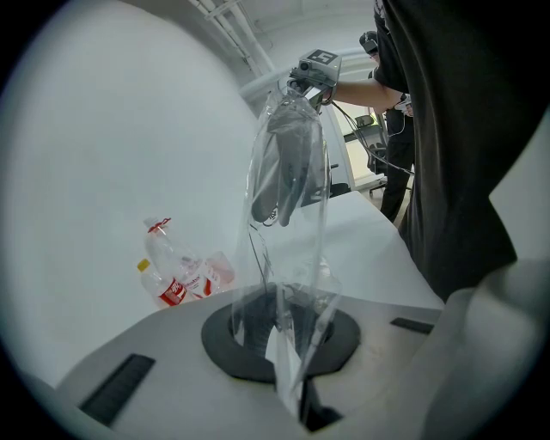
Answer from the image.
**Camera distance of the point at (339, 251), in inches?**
12.7 inches

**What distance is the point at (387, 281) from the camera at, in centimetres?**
19.5 centimetres

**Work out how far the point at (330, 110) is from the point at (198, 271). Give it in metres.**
2.503 metres

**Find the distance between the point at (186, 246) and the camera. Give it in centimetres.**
33.2 centimetres

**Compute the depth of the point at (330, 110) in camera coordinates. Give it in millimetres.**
1593 millimetres

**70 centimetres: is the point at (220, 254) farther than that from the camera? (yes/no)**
No

